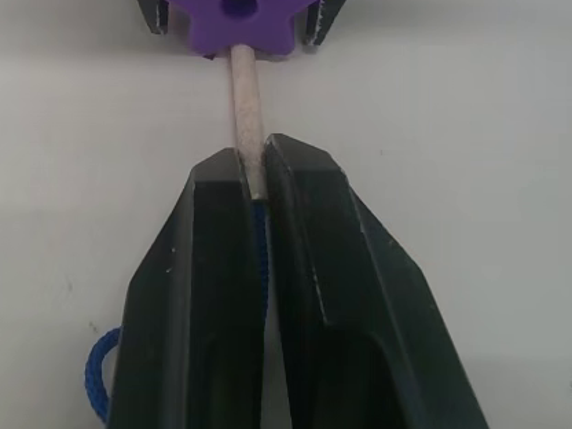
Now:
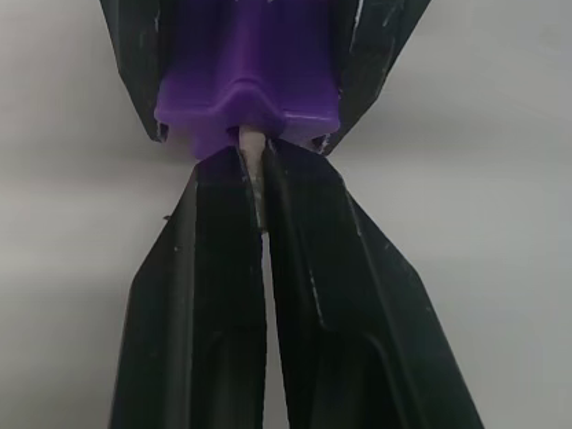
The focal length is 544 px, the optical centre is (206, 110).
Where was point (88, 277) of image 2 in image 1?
[108, 122]
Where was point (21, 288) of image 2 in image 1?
[49, 131]
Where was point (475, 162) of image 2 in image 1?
[453, 37]
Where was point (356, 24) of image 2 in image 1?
out of view
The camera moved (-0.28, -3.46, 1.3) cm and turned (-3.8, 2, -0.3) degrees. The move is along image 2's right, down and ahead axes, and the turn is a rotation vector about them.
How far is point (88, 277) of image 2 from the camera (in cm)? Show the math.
In image 1: (108, 122)
Lens distortion: small
Without the rotation = (108, 122) rotated by (3.8, -2, 0.3) degrees = (88, 85)
Parallax in y = 85 − 277 = -192 px
Pixels from centre = 85 − 110 = -25 px
Depth = (focal length × move down − pixels from centre × move ahead) ÷ parallax = (544 × (-3.46) − (-25) × 1.3) ÷ (-192) = (-1882.24 − (-32.5)) ÷ (-192) = -1849.74 ÷ (-192) = 9.6 cm
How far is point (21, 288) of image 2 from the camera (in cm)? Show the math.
In image 1: (49, 131)
Lens distortion: small
Without the rotation = (49, 131) rotated by (3.8, -2, 0.3) degrees = (28, 94)
Parallax in y = 94 − 288 = -194 px
Pixels from centre = 94 − 110 = -16 px
Depth = (focal length × move down − pixels from centre × move ahead) ÷ parallax = (544 × (-3.46) − (-16) × 1.3) ÷ (-194) = (-1882.24 − (-20.8)) ÷ (-194) = -1861.44 ÷ (-194) = 9.6 cm
